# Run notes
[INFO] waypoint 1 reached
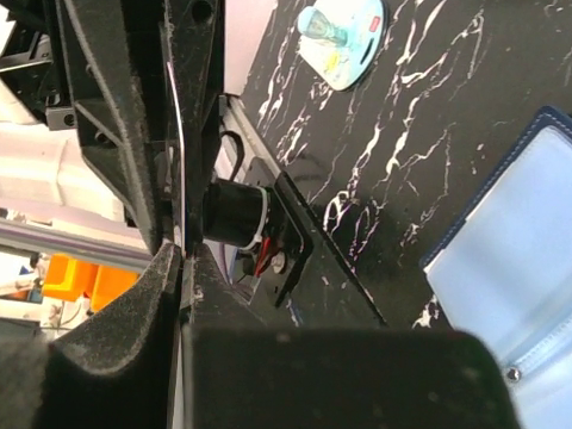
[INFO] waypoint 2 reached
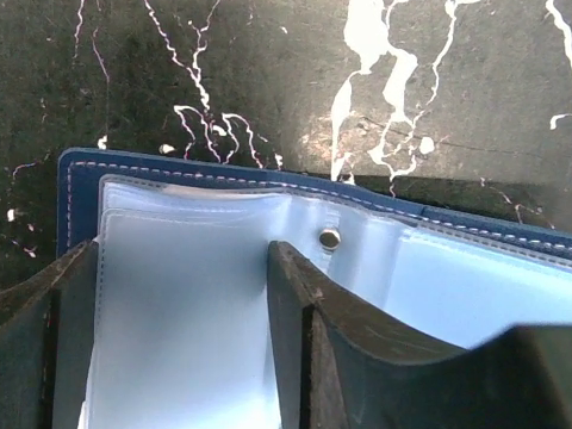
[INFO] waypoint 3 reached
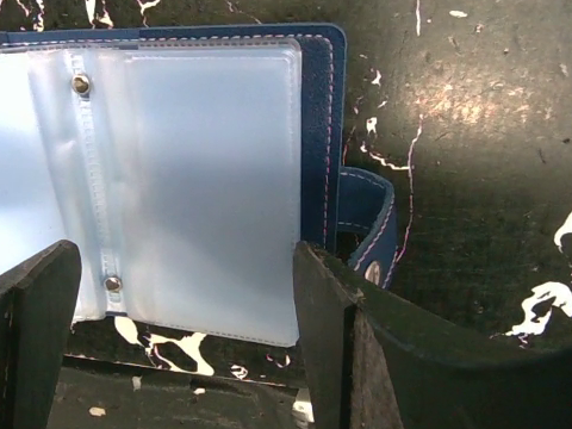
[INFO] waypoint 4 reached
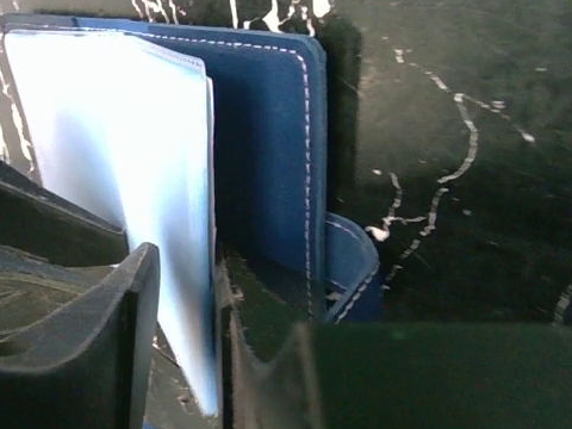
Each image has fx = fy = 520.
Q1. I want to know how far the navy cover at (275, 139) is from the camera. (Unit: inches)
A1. 5.1 in

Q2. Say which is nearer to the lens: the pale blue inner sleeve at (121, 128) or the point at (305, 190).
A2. The point at (305, 190)

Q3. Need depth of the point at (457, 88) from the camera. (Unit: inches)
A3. 3.8 in

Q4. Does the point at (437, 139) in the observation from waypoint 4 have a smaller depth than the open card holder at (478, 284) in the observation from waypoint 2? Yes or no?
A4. Yes

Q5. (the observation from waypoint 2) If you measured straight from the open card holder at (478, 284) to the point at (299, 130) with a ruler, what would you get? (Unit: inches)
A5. 2.6 in

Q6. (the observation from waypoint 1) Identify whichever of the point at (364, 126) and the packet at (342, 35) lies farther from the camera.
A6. The packet at (342, 35)

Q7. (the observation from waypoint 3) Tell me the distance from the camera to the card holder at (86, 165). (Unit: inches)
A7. 6.1 in

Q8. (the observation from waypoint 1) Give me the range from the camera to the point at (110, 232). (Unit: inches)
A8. 31.6 in

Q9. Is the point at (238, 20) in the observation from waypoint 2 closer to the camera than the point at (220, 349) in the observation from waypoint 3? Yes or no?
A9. Yes

